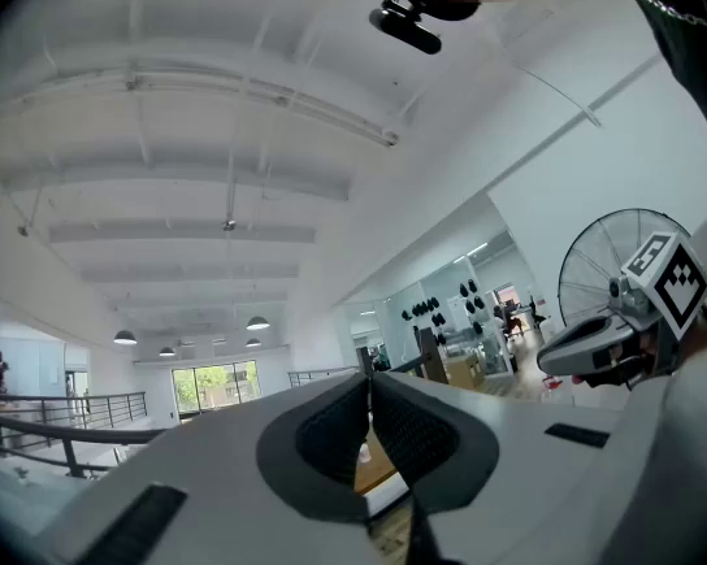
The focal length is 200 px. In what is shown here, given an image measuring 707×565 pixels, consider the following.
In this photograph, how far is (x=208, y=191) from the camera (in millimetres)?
2399

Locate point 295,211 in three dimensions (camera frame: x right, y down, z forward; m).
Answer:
(-1.047, -1.278, 3.350)

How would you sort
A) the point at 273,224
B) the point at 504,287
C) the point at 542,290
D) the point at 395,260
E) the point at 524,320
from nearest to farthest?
1. the point at 542,290
2. the point at 395,260
3. the point at 273,224
4. the point at 524,320
5. the point at 504,287

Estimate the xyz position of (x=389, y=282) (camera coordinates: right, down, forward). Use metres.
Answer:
(0.869, 0.002, 4.716)

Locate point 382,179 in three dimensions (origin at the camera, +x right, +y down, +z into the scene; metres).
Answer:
(0.368, -1.334, 2.344)

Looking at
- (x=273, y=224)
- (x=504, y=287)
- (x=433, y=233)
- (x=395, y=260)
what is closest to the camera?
(x=433, y=233)

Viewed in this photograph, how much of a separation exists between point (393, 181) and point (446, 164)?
2.430ft

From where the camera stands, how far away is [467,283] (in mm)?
3409

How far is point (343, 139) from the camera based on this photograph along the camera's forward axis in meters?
2.20

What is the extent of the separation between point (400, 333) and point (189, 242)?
5131mm

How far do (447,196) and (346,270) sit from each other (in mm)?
1951

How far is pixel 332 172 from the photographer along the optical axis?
106.41 inches

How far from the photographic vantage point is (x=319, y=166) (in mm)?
2559

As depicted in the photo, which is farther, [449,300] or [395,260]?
[449,300]

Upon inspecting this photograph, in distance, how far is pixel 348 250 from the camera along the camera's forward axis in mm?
3089

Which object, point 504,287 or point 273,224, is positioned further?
point 504,287

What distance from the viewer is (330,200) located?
301.9cm

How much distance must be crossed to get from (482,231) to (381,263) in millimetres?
2046

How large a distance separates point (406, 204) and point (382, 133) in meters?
0.92

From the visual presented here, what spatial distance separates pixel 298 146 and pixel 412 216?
1705 millimetres

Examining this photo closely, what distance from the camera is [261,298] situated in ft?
18.83

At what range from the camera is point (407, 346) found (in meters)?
4.67

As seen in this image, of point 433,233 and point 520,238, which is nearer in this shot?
point 520,238
